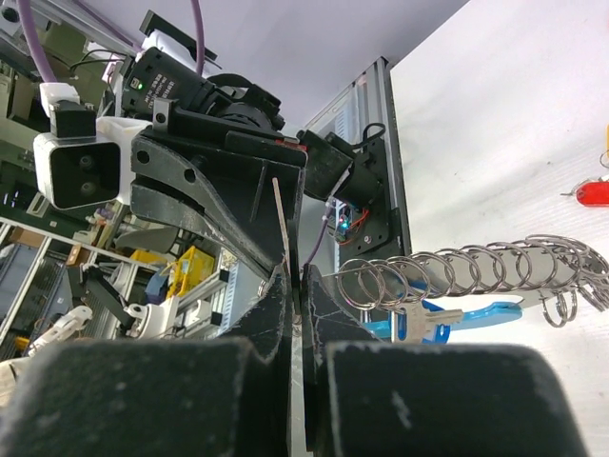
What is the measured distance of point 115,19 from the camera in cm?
68.1

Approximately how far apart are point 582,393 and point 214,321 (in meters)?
0.690

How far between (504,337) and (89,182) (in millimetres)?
362

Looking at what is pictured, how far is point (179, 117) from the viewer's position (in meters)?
0.220

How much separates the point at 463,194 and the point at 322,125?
17.18 inches

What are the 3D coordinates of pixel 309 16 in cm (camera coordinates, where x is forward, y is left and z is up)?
(66.1, -1.0, 38.2)

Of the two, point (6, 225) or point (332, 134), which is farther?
point (6, 225)

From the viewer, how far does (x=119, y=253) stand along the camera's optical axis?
12.456 ft

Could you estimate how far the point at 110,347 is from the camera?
0.035m

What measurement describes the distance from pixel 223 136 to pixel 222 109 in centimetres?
8.8

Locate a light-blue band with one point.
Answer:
(481,312)

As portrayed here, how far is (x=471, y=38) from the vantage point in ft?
1.741

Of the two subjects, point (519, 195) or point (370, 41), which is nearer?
point (519, 195)

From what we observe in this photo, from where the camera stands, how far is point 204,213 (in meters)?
0.202

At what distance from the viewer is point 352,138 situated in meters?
0.688

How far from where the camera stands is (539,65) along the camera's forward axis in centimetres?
42.2

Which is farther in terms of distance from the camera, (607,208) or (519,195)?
(519,195)

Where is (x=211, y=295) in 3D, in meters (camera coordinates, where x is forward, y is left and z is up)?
(0.936, 0.234, -0.166)

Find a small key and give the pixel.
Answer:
[419,322]
